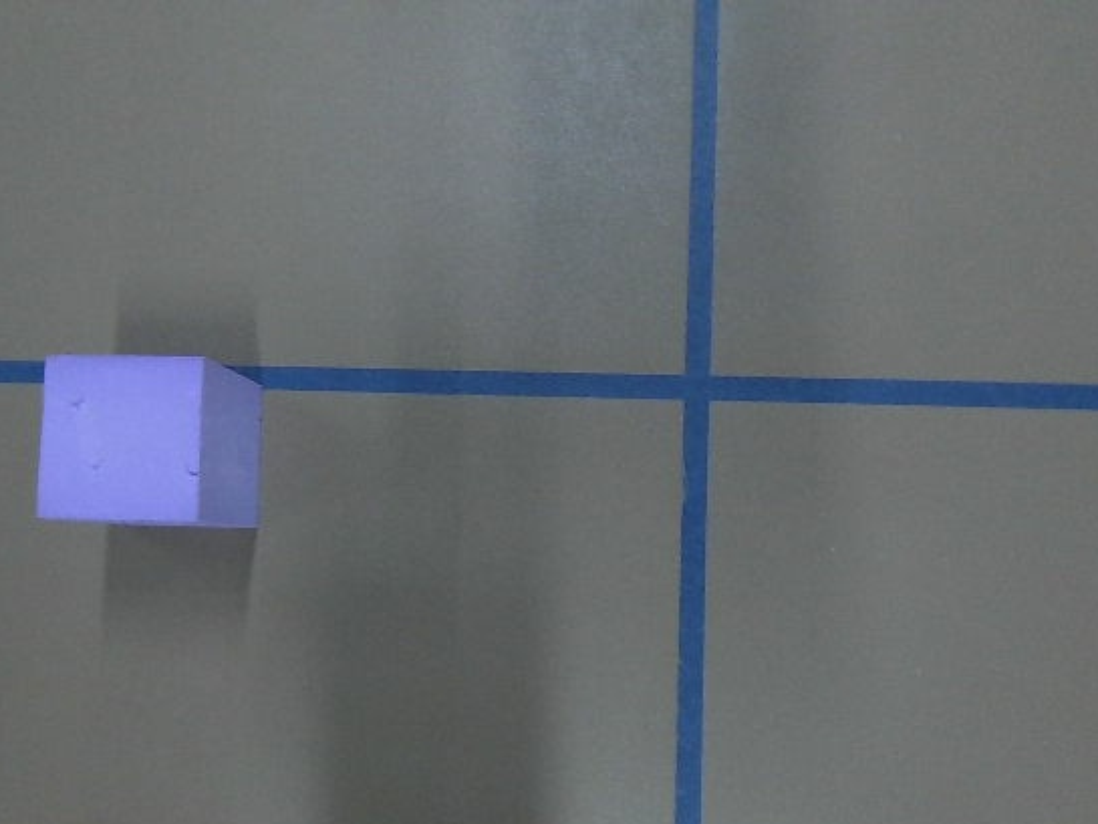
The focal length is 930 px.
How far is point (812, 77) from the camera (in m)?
0.384
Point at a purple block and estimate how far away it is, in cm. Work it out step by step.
Pixel: (154, 438)
Opposite edges: (44, 437), (259, 443)
Size in the image = √((259 - 44)² + (443 - 437)²) = 215 px
True size ≈ 8.1 cm
Distance from the camera = focal length · true size / size in the image = 930 · 8.1 / 215 = 35.0 cm
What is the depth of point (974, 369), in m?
0.368
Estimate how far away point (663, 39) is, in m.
0.391
